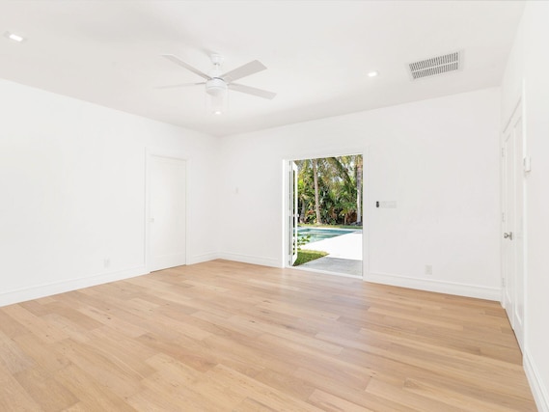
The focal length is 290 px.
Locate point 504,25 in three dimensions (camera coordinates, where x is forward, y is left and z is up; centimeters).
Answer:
(238, -191, 150)

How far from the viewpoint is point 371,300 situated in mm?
3640

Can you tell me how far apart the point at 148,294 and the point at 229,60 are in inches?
122

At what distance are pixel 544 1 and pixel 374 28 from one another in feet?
3.65

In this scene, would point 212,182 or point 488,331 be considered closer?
point 488,331

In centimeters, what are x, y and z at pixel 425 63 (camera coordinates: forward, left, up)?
(302, -159, 150)

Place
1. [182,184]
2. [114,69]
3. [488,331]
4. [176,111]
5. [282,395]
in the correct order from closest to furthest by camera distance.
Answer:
[282,395] → [488,331] → [114,69] → [176,111] → [182,184]

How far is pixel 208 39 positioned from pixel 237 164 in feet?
11.9

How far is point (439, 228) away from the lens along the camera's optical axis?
398 centimetres

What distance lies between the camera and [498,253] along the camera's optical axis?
360cm

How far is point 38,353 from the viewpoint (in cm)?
239

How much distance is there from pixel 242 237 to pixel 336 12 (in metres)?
4.55

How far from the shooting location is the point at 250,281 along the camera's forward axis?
180 inches

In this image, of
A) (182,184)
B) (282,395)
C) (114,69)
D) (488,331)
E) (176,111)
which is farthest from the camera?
(182,184)

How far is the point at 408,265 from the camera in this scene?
13.8 ft

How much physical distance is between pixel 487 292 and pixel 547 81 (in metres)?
2.97

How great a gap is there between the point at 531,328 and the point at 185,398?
237 cm

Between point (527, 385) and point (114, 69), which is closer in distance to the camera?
point (527, 385)

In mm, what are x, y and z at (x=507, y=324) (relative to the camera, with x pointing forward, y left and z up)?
(2878, -2339, -1192)

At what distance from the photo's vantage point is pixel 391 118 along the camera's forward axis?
4349 millimetres

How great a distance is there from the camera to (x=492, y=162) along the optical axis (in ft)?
11.9

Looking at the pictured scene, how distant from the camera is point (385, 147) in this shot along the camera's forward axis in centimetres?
440

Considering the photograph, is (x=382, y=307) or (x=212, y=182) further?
(x=212, y=182)
